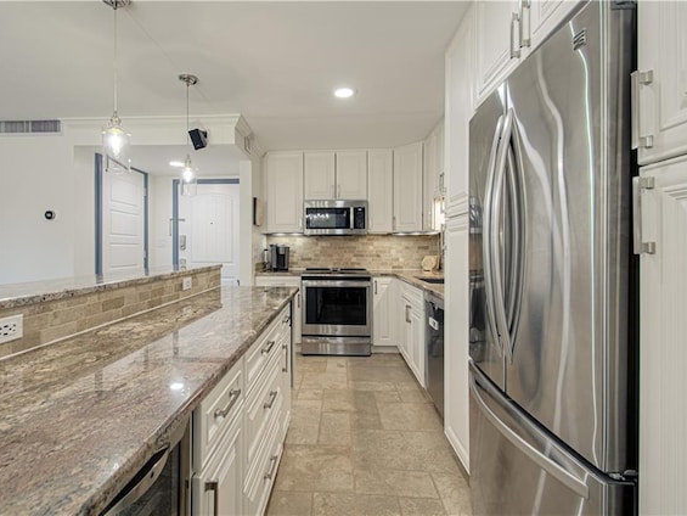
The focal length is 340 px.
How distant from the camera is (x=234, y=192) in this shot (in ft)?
15.9

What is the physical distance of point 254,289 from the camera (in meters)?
2.44

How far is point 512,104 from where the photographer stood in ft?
3.78

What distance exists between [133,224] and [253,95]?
2670mm

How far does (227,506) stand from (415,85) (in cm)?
277

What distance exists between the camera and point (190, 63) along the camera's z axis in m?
2.27

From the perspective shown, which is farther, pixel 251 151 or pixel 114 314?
pixel 251 151

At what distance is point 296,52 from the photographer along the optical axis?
217 centimetres

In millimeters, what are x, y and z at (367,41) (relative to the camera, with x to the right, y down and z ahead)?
(142, -1304, 2078)

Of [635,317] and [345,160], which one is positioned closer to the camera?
[635,317]

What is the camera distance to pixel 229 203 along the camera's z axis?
190 inches

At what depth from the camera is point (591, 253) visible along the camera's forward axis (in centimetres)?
85

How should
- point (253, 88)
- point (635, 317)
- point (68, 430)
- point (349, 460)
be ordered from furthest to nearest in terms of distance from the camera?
point (253, 88), point (349, 460), point (635, 317), point (68, 430)

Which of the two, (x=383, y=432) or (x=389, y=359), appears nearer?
(x=383, y=432)

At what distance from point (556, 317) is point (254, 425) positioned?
3.58ft

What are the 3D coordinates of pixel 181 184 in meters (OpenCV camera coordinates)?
(-1.20, -0.54, 2.47)

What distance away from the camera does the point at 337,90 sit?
2.69m

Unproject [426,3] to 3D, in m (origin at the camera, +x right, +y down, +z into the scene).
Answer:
(0.42, -1.30, 1.77)

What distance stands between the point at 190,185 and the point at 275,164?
189 cm

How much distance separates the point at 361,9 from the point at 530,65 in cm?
112

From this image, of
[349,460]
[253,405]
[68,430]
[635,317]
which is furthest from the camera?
[349,460]

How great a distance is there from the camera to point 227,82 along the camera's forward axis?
2524 millimetres

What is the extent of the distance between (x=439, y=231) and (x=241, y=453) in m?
3.19
